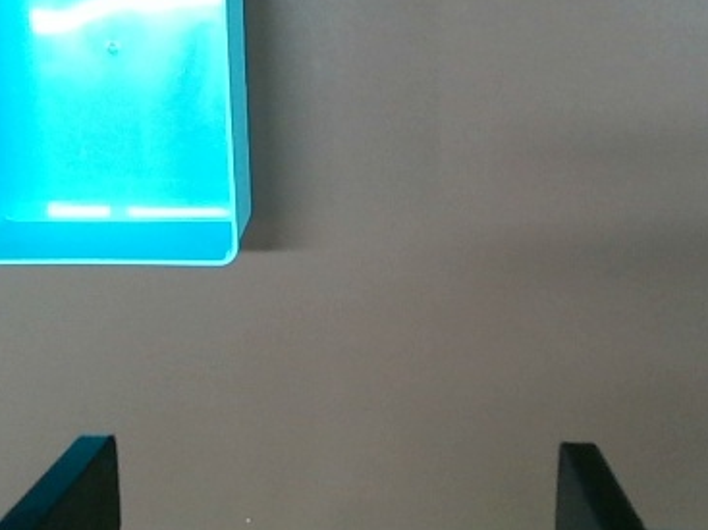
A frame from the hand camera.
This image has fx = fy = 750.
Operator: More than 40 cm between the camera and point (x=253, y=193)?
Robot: yep
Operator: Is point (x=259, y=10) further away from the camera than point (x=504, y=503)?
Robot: nope
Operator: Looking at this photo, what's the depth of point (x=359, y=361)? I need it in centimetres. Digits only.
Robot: 68.4
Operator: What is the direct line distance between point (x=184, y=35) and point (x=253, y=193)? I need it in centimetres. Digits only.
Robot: 14.4
